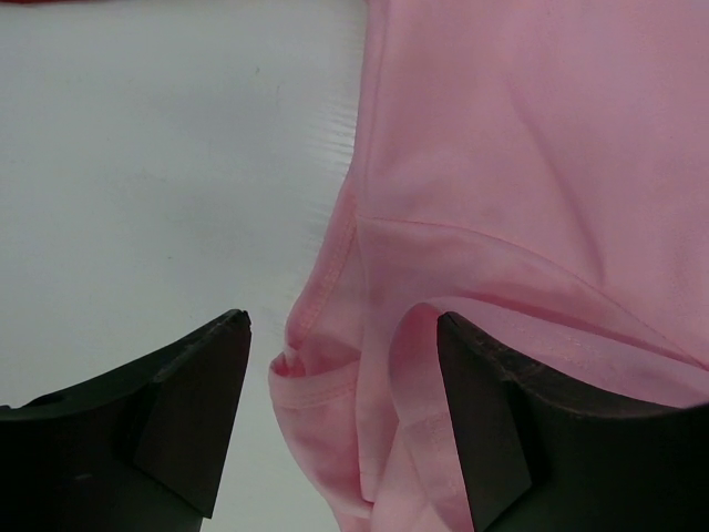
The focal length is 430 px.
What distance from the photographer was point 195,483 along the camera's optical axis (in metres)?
0.11

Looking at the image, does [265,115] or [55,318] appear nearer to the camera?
[265,115]

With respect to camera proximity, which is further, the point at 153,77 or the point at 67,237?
the point at 67,237

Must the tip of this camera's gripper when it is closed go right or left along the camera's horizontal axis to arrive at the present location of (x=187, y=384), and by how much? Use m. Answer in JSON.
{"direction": "left", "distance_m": 0.034}

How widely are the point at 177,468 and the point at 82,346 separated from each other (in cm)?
19.3

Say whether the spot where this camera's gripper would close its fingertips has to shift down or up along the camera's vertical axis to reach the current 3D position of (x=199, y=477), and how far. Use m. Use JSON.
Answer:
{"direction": "down", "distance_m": 0.036}

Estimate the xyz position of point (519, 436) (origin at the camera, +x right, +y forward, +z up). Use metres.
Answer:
(0.029, 0.077, -0.029)

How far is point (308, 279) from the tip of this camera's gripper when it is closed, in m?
0.06

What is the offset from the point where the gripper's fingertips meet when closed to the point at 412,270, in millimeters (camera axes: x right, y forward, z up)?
(29, 34, 17)

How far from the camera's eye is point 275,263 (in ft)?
0.67

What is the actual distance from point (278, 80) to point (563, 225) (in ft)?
0.43

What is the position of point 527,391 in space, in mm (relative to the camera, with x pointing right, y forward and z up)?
(31, 78, -22)

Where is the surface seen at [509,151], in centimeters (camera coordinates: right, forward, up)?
(5.8, 16.5, 4.6)

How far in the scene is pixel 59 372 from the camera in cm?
25.8

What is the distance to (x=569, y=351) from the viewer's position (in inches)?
6.60

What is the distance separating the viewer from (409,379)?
172 millimetres

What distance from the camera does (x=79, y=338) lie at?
0.815 feet

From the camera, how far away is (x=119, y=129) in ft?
0.70

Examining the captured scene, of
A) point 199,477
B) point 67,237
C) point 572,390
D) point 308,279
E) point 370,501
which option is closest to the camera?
point 572,390

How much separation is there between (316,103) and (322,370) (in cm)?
11.7

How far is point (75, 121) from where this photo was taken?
220 mm

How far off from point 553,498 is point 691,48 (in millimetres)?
159

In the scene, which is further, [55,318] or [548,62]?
[55,318]

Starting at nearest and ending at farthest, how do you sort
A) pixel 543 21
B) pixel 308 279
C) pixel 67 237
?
pixel 543 21 < pixel 308 279 < pixel 67 237

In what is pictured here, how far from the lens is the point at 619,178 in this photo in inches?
6.16

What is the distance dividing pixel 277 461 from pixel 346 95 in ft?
0.60

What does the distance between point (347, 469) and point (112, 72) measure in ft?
0.71
